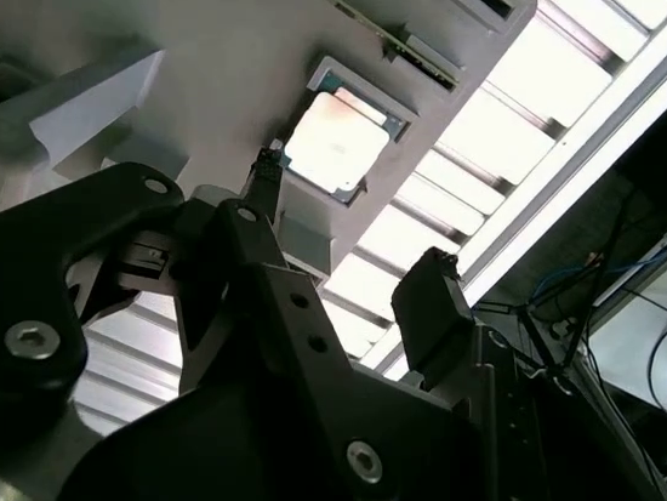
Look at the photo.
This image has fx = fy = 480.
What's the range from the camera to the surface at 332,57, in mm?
Roughly 237 millimeters from the viewpoint.
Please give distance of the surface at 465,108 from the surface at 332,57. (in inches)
Around 3.0 inches.
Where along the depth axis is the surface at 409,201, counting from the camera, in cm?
It's roughly 28.9 centimeters from the lens.
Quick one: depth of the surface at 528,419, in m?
0.091 meters.
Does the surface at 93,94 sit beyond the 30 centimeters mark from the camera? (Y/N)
N
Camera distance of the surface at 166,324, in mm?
Roughly 333 millimeters.
